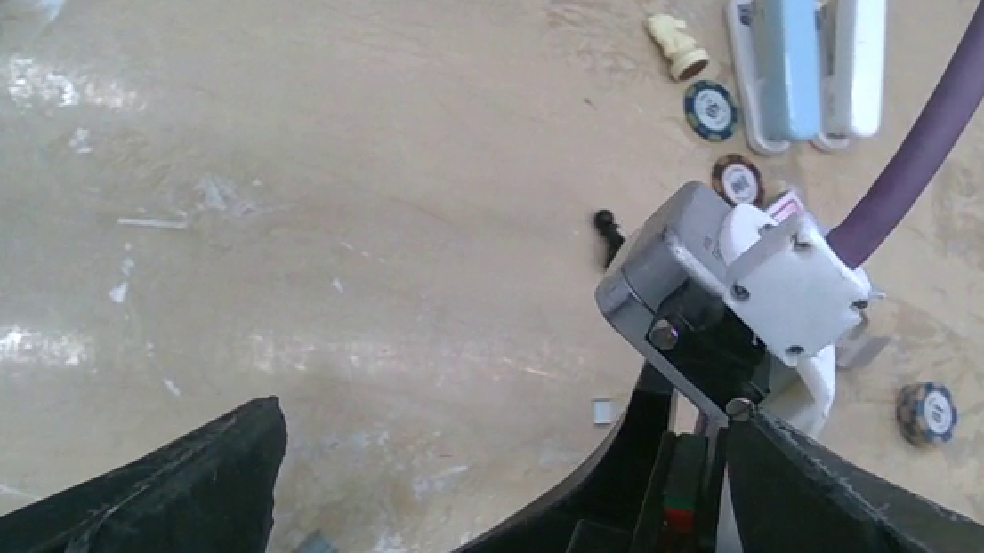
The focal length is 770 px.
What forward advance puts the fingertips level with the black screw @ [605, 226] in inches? 8.7
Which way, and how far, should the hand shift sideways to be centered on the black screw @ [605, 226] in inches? right: 1.7
